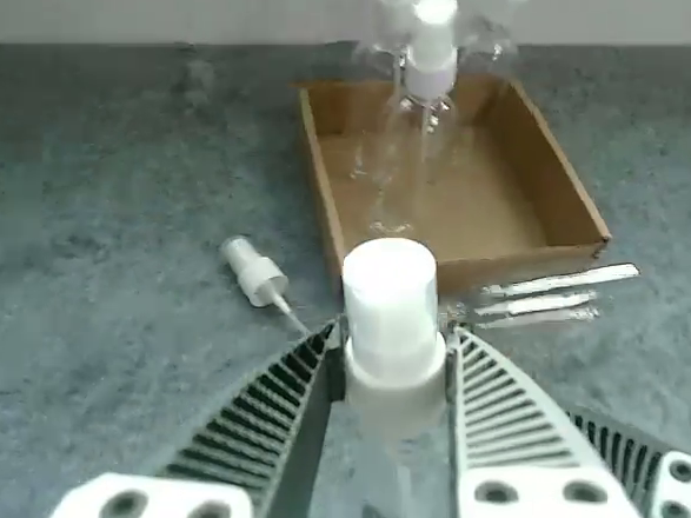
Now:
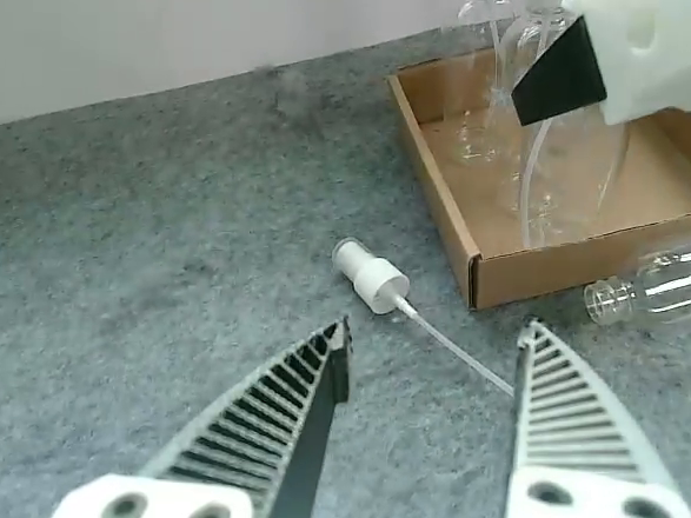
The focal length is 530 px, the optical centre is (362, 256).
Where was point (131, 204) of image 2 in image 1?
[20, 165]
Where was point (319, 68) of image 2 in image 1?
[231, 59]
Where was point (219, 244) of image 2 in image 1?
[108, 221]
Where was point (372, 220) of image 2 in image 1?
[264, 222]
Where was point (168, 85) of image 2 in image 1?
[72, 44]
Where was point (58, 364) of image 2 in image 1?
out of view
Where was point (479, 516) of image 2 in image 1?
[317, 487]
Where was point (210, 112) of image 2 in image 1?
[113, 82]
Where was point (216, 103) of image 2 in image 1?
[121, 73]
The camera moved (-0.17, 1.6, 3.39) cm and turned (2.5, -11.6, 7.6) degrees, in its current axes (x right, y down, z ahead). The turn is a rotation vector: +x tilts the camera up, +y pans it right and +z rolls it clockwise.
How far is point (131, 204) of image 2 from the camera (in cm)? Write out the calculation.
In image 1: (20, 165)
Lens distortion: small
Corrected for the turn = (20, 165) rotated by (-2.5, 11.6, -7.6) degrees = (151, 231)
Disparity in y = 231 - 204 = 27 px
Pixels from centre = 231 - 256 = -25 px
Depth = (focal length × move down - pixels from centre × move ahead) / disparity = (530 × 1.6 - (-25) × 3.39) / 27 = (848 - (-84.75)) / 27 = 932.75 / 27 = 34.5 cm
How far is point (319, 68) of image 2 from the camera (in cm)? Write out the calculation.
In image 1: (231, 59)
Lens distortion: small
Corrected for the turn = (231, 59) rotated by (-2.5, 11.6, -7.6) degrees = (320, 102)
Disparity in y = 102 - 68 = 34 px
Pixels from centre = 102 - 256 = -154 px
Depth = (focal length × move down - pixels from centre × move ahead) / disparity = (530 × 1.6 - (-154) × 3.39) / 34 = (848 - (-522.06)) / 34 = 1370.06 / 34 = 40.3 cm
